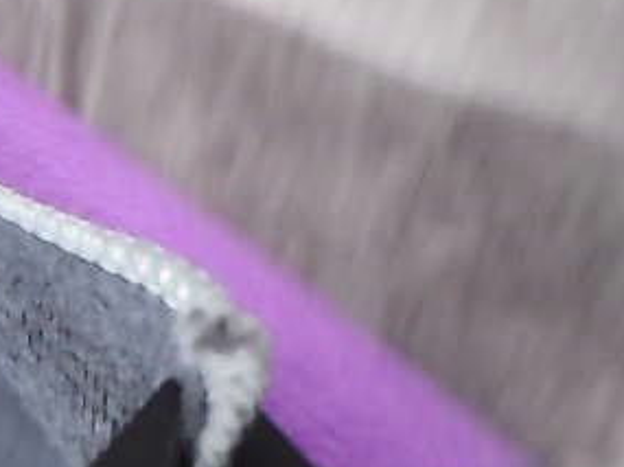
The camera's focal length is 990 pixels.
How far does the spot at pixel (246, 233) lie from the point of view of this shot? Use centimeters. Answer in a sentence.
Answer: Relative to the camera, the spot at pixel (246, 233) sits at a depth of 18.5 centimeters.
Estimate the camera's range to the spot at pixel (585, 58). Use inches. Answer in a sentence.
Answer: The distance from the camera to the spot at pixel (585, 58) is 5.5 inches.
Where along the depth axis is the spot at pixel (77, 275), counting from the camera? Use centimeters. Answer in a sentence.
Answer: The distance between the lens and the spot at pixel (77, 275) is 18.6 centimeters.
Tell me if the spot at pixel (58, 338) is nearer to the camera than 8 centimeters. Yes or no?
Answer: no
